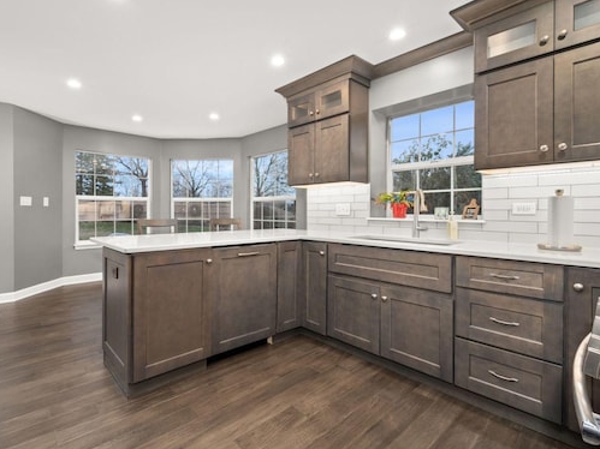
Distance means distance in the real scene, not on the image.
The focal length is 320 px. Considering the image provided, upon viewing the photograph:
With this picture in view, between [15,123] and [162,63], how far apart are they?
2.52 meters

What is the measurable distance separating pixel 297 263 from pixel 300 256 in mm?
69

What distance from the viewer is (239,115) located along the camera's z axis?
4.40 meters

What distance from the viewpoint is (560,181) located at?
7.42ft

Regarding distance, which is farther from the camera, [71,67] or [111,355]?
[71,67]

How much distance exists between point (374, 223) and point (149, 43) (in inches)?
102

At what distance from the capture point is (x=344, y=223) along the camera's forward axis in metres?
3.47

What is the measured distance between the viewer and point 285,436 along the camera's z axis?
1.65 m

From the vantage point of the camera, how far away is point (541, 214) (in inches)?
92.1

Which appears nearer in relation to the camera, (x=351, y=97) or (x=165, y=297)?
(x=165, y=297)

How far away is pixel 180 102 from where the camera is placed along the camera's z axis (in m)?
3.80

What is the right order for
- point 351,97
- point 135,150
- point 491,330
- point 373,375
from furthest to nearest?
1. point 135,150
2. point 351,97
3. point 373,375
4. point 491,330

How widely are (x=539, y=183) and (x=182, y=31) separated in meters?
2.80

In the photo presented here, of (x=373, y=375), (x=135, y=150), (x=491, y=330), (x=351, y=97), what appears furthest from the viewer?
(x=135, y=150)

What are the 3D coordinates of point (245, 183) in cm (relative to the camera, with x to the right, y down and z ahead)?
(-101, -75, 559)

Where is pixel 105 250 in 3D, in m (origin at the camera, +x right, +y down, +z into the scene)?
(-1.42, 0.19, 2.14)

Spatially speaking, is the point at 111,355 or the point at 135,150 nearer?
the point at 111,355

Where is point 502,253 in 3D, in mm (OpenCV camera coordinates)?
(1103, 161, 1896)

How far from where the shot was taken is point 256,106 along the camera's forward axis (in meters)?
4.04

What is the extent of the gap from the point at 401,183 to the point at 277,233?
133 centimetres

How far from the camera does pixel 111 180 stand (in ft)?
16.7

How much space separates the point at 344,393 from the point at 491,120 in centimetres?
204

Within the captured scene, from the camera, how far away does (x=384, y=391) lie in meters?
2.12
